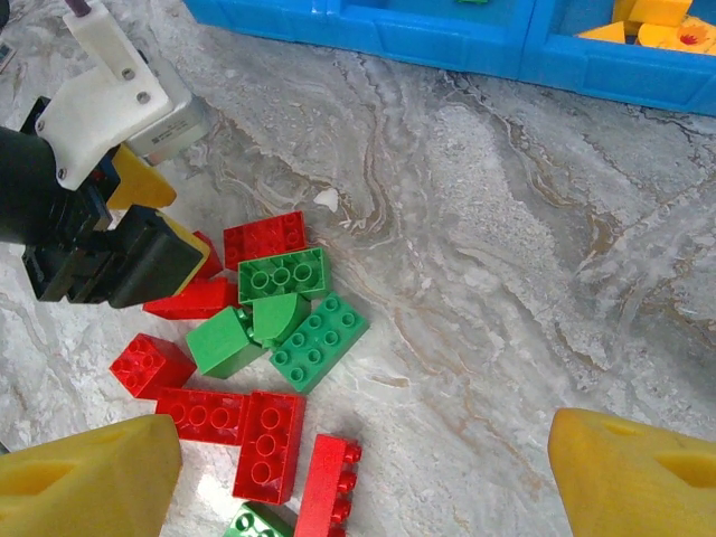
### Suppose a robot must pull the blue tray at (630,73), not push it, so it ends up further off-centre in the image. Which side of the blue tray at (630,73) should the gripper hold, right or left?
right

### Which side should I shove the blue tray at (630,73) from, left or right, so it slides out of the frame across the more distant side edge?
right

